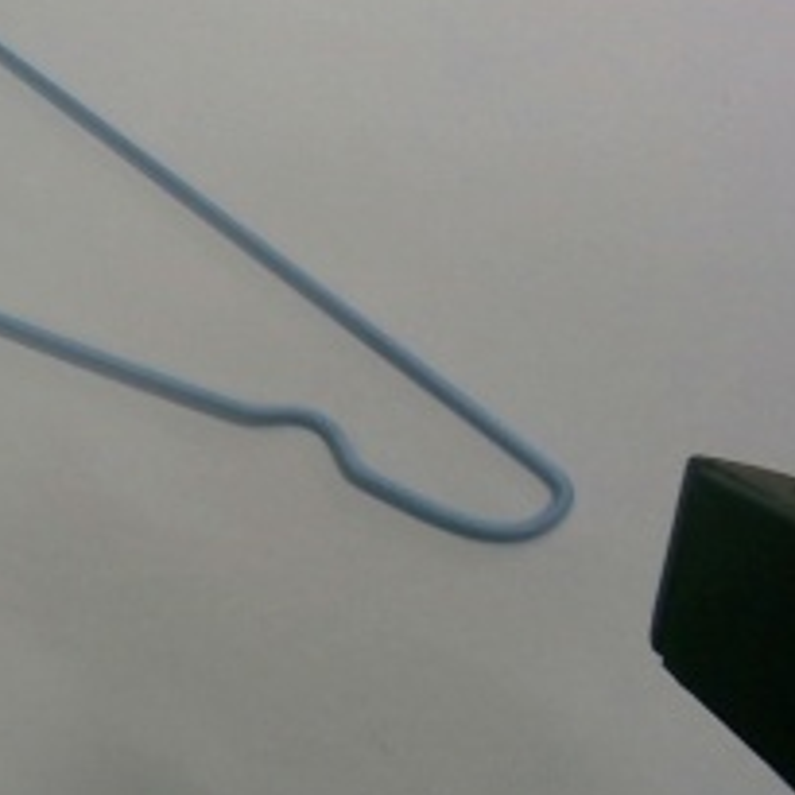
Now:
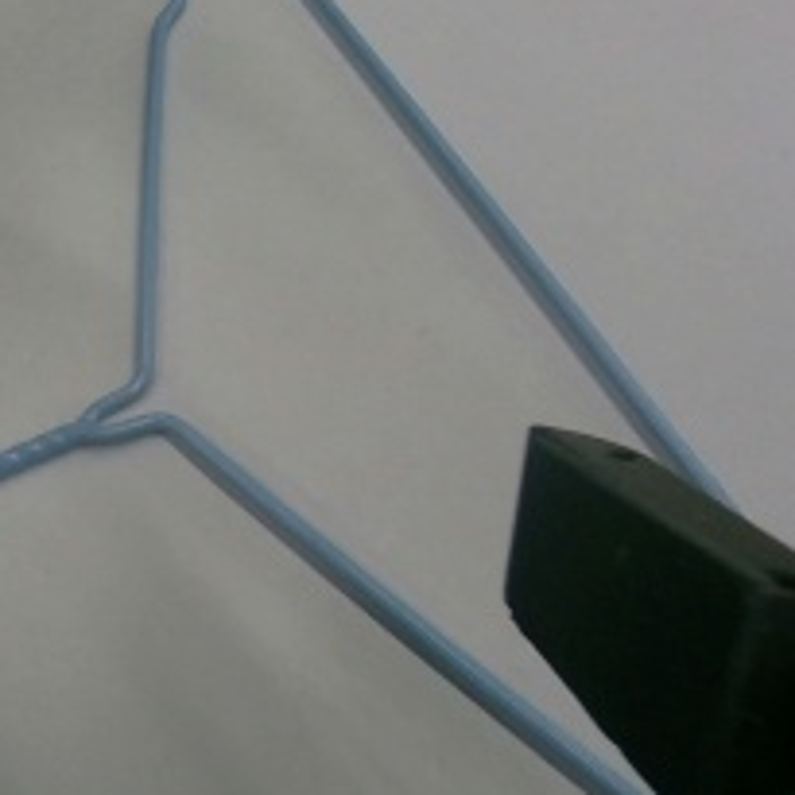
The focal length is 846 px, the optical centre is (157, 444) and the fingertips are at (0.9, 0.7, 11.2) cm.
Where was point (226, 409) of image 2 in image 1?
out of view
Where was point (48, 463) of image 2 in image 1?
out of view
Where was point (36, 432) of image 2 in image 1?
out of view
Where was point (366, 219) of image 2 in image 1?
[43, 161]
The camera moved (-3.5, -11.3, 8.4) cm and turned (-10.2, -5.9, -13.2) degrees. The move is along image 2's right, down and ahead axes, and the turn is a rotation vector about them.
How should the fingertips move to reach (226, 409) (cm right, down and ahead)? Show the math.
In image 1: out of view, so can't triangulate
Estimated depth ~ 20.0 cm
Right of the camera = (x - centre x) * depth / focal length = (226 - 157) * 20.0 / 846 = 1.6 cm
Down from the camera = (y - centre y) * depth / focal length = (409 - 444) * 20.0 / 846 = -0.8 cm
From the fingertips = (right, down, depth) - fingertips = (1.6, -0.8, 20.0) - (0.9, 0.7, 11.2) = (0.7, -1.5, 8.8) cm
Between the fingers? no
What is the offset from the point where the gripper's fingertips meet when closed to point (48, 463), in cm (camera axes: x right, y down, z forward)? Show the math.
In image 1: out of view, so can't triangulate
Estimated depth ~ 19.7 cm
Right of the camera = (x - centre x) * depth / focal length = (48 - 157) * 19.7 / 846 = -2.5 cm
Down from the camera = (y - centre y) * depth / focal length = (463 - 444) * 19.7 / 846 = 0.4 cm
From the fingertips = (right, down, depth) - fingertips = (-2.5, 0.4, 19.7) - (0.9, 0.7, 11.2) = (-3.4, -0.3, 8.5) cm
Between the fingers? no
